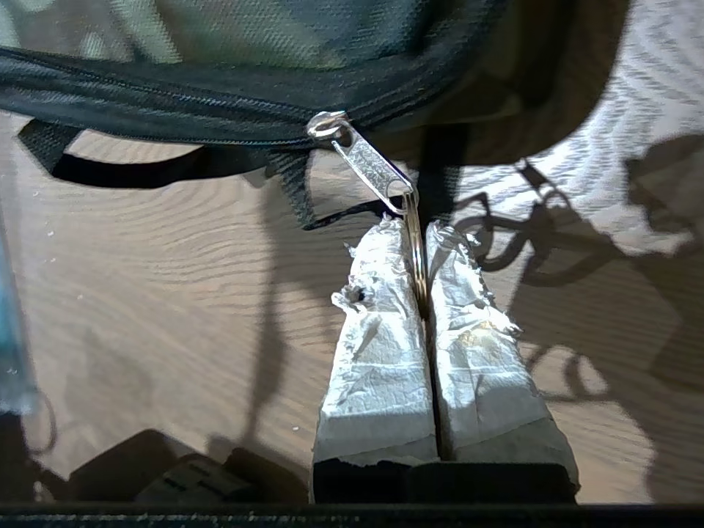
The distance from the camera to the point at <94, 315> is 47.4 cm.
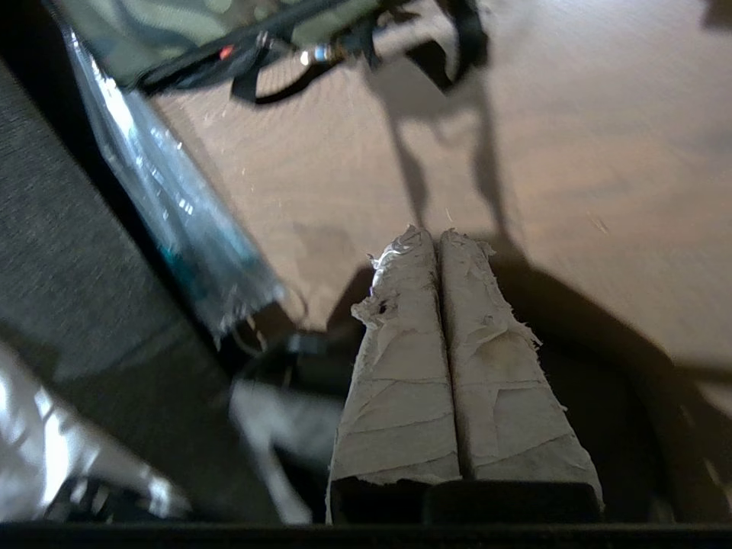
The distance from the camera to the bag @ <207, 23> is 37.8 cm.
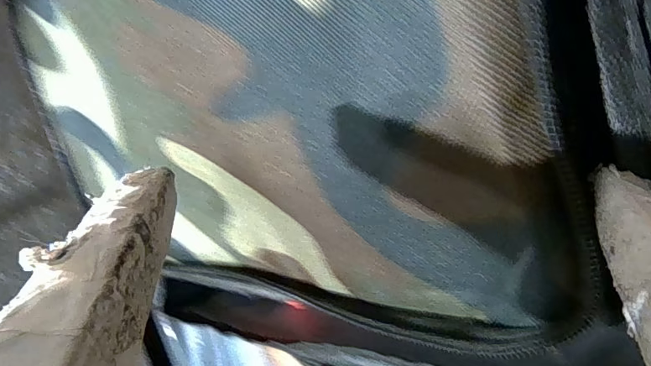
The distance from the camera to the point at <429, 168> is 14.0 cm.
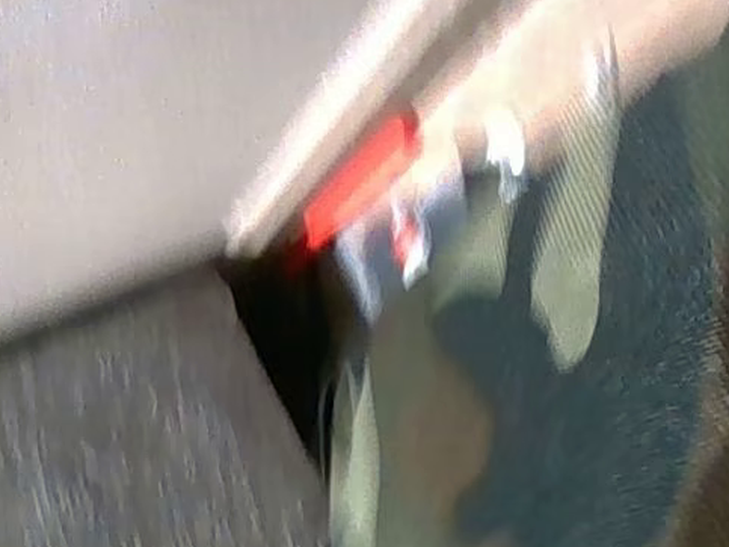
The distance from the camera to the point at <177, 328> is 64.7 cm.
